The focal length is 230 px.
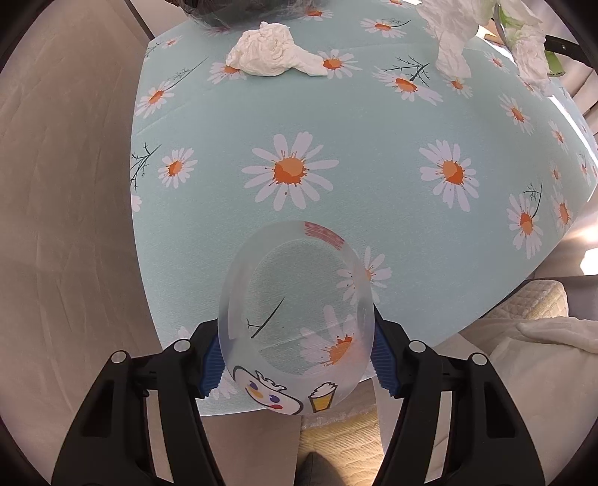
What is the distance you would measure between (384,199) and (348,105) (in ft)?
0.294

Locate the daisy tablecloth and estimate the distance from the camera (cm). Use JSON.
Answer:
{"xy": [336, 150], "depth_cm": 16.1}

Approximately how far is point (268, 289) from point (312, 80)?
18.6 cm

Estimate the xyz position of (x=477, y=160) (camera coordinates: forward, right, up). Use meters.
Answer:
(0.149, 0.158, 0.073)

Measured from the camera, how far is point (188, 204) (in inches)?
6.57

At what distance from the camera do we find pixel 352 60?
17.7 centimetres

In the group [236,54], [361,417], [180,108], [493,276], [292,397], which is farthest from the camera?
[361,417]

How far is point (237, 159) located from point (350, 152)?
8.7 centimetres

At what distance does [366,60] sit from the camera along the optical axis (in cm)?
17.6

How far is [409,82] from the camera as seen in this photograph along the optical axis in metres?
0.167

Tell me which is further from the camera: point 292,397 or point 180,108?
point 180,108

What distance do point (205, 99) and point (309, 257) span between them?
18.6 cm

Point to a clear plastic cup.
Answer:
[295,318]

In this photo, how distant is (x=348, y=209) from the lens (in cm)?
15.3

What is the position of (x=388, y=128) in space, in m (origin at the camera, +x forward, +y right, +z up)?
(0.160, 0.073, 0.093)

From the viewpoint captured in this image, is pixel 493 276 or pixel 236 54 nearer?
pixel 493 276

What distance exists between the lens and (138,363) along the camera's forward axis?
6.5cm

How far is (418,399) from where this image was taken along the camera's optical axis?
48mm

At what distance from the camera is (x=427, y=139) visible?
0.156 m
